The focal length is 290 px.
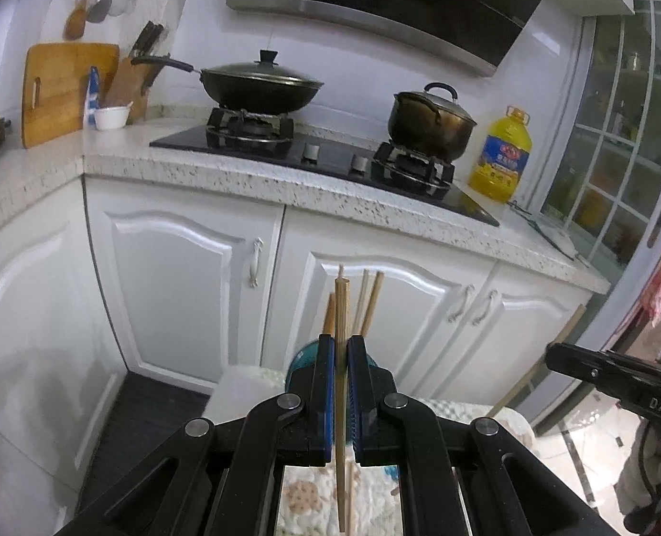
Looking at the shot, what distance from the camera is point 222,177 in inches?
17.07

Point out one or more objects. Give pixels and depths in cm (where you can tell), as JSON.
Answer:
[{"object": "pot", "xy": [428, 115], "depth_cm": 58.4}, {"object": "lidded wok", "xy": [261, 81], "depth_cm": 52.8}, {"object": "wooden chopstick", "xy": [341, 307]}, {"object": "cutting board", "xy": [55, 91]}, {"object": "teal cup", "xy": [301, 358]}, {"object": "yellow oil bottle", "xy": [502, 153], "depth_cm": 80.5}]

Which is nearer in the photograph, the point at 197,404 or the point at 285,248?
the point at 285,248

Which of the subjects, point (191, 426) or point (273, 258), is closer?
point (191, 426)

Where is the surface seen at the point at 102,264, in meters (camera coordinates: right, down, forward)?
(-0.541, -0.012, 0.543)

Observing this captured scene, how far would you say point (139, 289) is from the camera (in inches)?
23.00

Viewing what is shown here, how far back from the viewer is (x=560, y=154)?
2.757 feet

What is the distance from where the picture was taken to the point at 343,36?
74.7 centimetres

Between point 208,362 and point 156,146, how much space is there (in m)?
0.549

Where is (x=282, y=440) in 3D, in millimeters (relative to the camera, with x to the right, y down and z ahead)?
(-13, 45, 67)

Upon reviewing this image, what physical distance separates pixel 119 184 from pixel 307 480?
590 mm

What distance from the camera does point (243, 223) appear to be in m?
0.501

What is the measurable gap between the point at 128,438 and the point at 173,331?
1.306 feet

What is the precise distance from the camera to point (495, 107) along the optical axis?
2.801ft

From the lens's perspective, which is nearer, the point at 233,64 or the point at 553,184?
the point at 233,64

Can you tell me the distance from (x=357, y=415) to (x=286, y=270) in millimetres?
494

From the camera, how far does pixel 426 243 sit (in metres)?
0.526

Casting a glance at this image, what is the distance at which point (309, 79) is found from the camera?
591 mm
